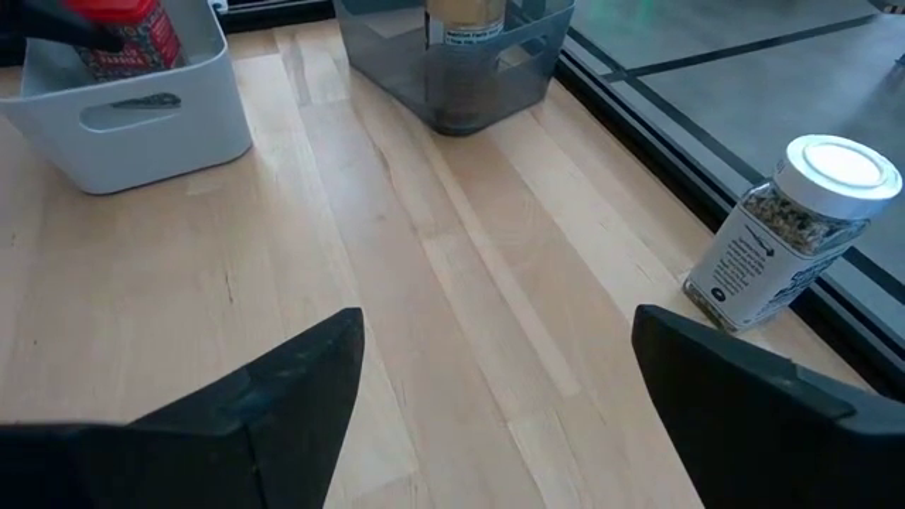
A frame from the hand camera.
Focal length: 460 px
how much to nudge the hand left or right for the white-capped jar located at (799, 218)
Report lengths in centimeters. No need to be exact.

About 15cm right, I think.

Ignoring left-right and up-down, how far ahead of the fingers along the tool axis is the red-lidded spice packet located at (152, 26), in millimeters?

Something like 284mm.

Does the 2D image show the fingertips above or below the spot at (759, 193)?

The fingertips appear below the spot at (759, 193) in the 2D image.

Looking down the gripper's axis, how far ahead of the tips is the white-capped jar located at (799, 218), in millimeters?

106mm in the pointing direction.

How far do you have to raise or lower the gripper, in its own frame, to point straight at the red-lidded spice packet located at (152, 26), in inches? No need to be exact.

You'd move 4in up.

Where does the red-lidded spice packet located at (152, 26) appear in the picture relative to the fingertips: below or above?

In the picture, the red-lidded spice packet located at (152, 26) is above the fingertips.

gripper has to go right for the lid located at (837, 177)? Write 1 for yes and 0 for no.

1

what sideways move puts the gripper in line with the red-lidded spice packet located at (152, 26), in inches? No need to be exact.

9in left or so.

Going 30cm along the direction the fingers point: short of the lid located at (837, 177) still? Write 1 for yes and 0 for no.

0

